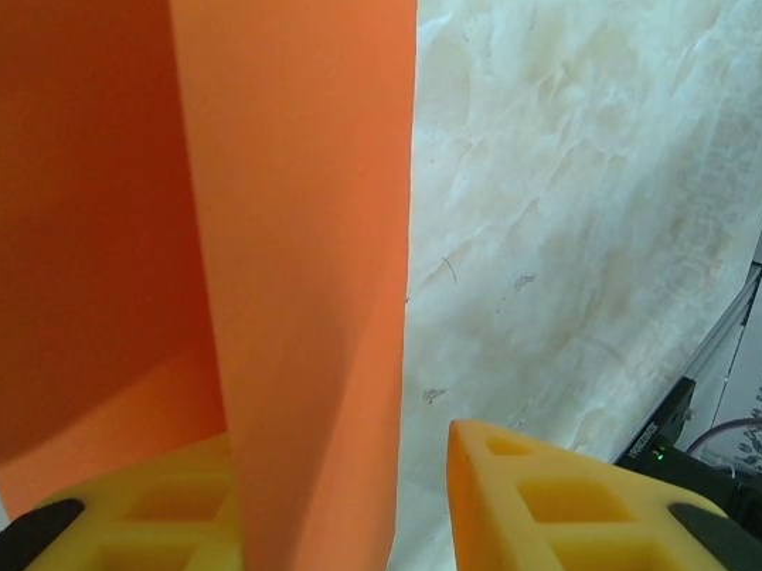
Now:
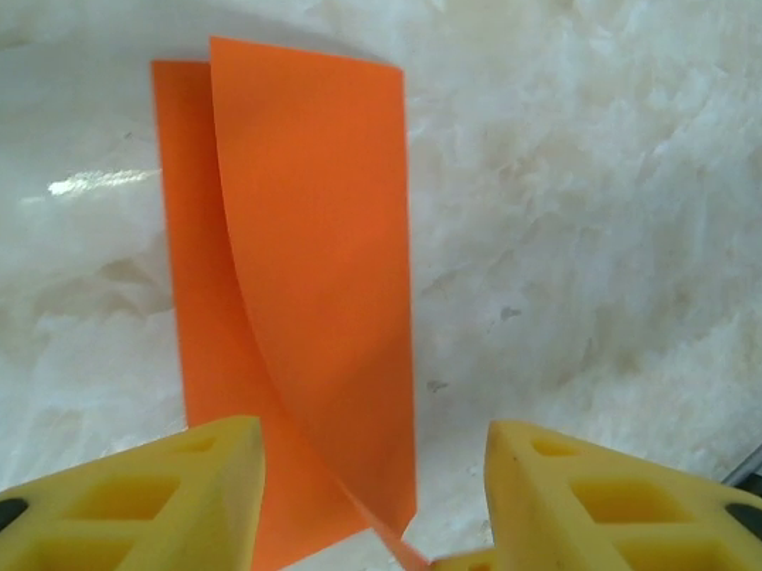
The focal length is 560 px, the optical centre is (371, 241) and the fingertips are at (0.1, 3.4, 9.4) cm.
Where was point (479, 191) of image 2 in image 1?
[512, 118]
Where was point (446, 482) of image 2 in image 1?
[432, 505]
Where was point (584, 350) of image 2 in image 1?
[587, 303]
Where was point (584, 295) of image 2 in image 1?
[598, 239]
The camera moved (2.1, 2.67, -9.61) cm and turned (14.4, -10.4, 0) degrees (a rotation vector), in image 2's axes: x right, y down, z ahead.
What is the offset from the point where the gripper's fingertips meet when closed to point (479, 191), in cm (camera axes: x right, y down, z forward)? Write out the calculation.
Match in image 1: (512, 118)
Lens distortion: small
Without the rotation = (512, 118) rotated by (-14.4, 10.4, 0) degrees = (622, 258)
Disparity in x = 622 − 479 = 143 px
Pixels from centre = 622 − 371 = 251 px
Depth = (focal length × move right − pixels from centre × move ahead) / disparity = (560 × 2.1 − 251 × (-9.61)) / 143 = (1176 − (-2412.11)) / 143 = 3588.11 / 143 = 25.1 cm
Right of the camera = (x − centre x) × depth / focal length = (479 − 371) × 25.1 / 560 = 4.8 cm
Down from the camera = (y − centre y) × depth / focal length = (191 − 241) × 25.1 / 560 = -2.2 cm
From the fingertips = (right, down, depth) − fingertips = (4.8, -2.2, 25.1) − (0.1, 3.4, 9.4) = (4.7, -5.6, 15.7) cm
Would closing now pinch that exact spot? no
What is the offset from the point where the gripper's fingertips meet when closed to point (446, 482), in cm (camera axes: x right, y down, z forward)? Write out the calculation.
Match in image 1: (432, 505)
Lens distortion: small
Without the rotation = (432, 505) rotated by (-14.4, 10.4, 0) degrees = (560, 722)
Disparity in y = 722 − 482 = 240 px
Pixels from centre = 722 − 241 = 481 px
Depth = (focal length × move down − pixels from centre × move ahead) / disparity = (560 × 2.67 − 481 × (-9.61)) / 240 = (1495.2 − (-4622.41)) / 240 = 6117.61 / 240 = 25.5 cm
Right of the camera = (x − centre x) × depth / focal length = (446 − 371) × 25.5 / 560 = 3.4 cm
Down from the camera = (y − centre y) × depth / focal length = (482 − 241) × 25.5 / 560 = 11.0 cm
From the fingertips = (right, down, depth) − fingertips = (3.4, 11.0, 25.5) − (0.1, 3.4, 9.4) = (3.3, 7.6, 16.1) cm
Would closing now pinch that exact spot? no
